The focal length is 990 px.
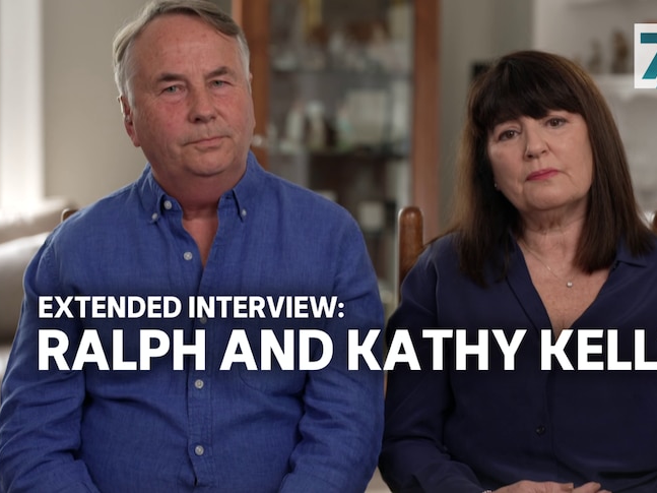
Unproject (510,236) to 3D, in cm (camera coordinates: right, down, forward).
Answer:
(27, -2, 147)

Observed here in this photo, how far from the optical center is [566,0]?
144 inches

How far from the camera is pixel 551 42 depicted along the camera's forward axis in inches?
144

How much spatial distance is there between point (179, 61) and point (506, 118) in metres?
0.46

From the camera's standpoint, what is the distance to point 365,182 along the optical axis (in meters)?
3.94

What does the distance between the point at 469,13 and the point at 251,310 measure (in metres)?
3.00

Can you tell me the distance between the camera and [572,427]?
4.47 ft

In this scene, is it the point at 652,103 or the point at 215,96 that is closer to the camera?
the point at 215,96

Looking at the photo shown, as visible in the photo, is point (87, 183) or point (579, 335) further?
point (87, 183)

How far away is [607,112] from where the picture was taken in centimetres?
141

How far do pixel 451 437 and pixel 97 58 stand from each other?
2.65m

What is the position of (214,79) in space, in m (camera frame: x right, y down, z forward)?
(-0.15, -0.22, 1.32)

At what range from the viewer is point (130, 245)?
1369 millimetres

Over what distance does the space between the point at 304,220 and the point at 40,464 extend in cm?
48

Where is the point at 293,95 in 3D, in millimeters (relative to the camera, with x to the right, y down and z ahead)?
(-131, -574, 3760)

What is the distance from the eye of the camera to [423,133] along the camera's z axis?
3.77 m

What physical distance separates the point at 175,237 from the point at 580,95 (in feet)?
1.97

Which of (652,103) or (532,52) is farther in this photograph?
(652,103)

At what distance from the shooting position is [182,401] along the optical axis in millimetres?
1338

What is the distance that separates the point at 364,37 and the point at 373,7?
118 millimetres

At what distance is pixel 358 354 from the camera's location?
135 centimetres
